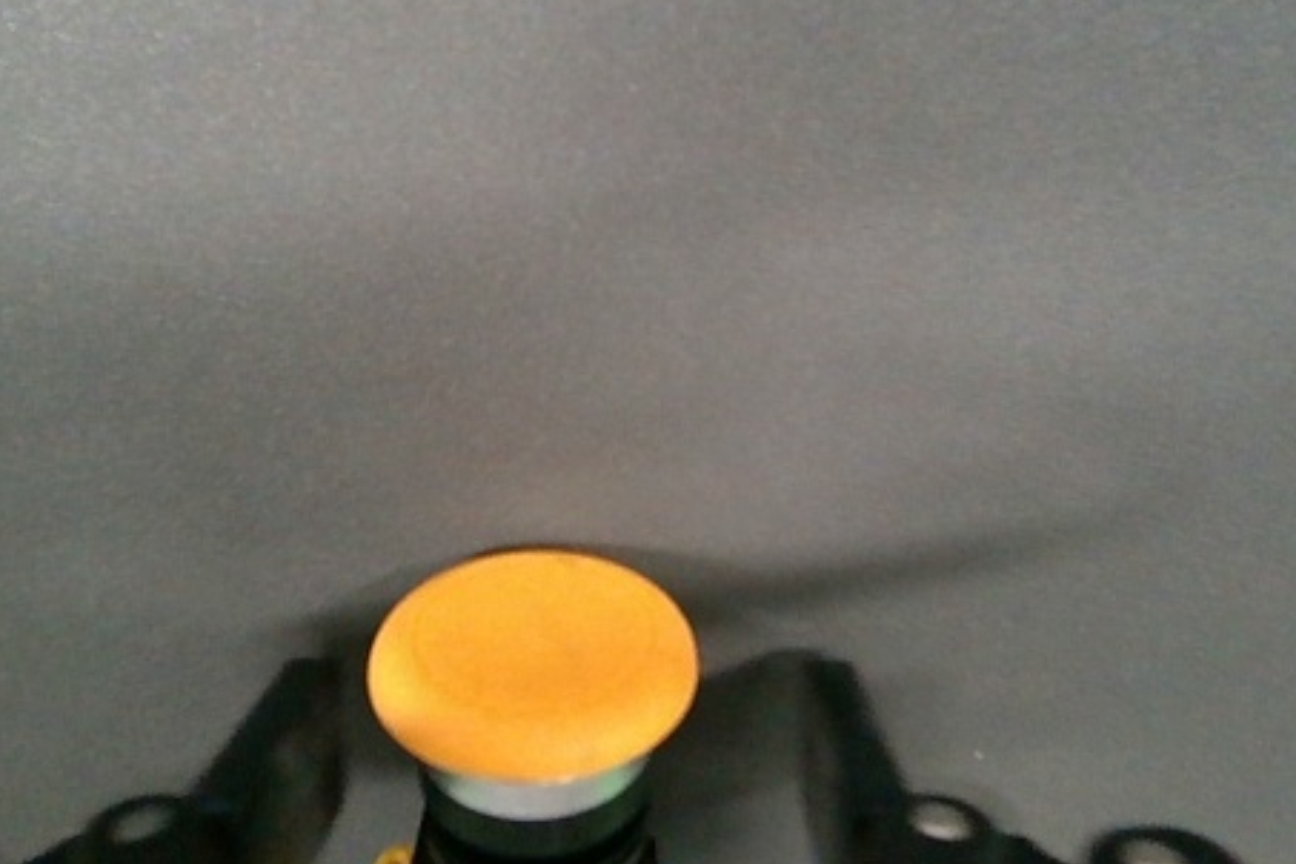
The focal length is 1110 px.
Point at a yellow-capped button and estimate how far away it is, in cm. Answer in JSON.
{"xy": [533, 665], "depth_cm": 13.0}
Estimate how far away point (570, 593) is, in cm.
14.0
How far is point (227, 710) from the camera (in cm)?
15.5
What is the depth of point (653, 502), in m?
0.145
